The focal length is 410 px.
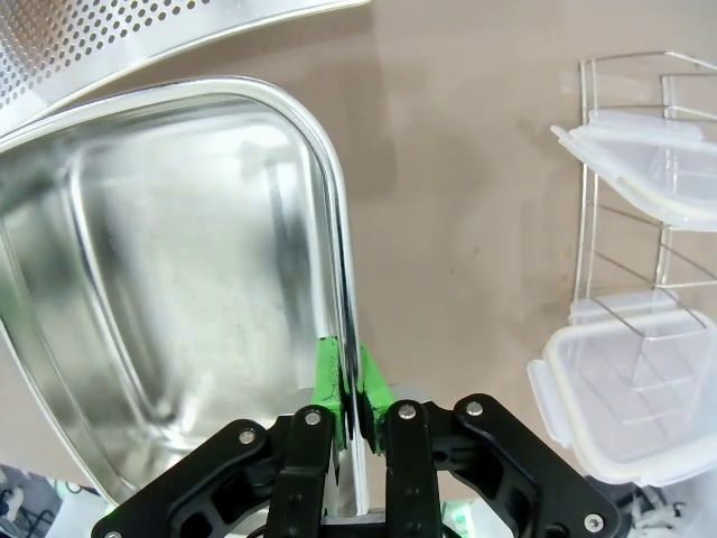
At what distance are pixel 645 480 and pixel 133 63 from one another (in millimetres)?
503

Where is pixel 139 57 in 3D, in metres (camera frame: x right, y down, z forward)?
(-0.180, -0.176, 0.260)

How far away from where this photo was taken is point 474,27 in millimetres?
258

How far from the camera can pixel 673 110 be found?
0.269 metres

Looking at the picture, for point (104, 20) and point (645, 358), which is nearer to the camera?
point (104, 20)

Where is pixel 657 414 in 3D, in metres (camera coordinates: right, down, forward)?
(0.326, 0.153, 0.350)

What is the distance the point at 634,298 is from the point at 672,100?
189 millimetres

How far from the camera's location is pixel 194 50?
0.261 meters

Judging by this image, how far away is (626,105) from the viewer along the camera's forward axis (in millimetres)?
270

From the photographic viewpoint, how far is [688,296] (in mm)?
315

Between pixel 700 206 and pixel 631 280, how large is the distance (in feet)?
0.493

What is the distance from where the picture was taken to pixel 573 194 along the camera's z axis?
291 mm

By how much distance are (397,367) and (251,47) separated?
276mm

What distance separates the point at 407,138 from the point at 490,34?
10.7 centimetres

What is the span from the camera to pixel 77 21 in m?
0.247

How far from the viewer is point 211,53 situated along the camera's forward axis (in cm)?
26.2

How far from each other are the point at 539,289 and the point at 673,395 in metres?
0.239

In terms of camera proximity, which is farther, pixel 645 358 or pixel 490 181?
pixel 645 358

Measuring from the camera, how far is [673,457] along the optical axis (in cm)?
21.6

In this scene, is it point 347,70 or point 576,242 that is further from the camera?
point 576,242

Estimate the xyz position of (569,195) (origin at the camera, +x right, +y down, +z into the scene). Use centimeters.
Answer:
(16.5, -6.4, 29.2)
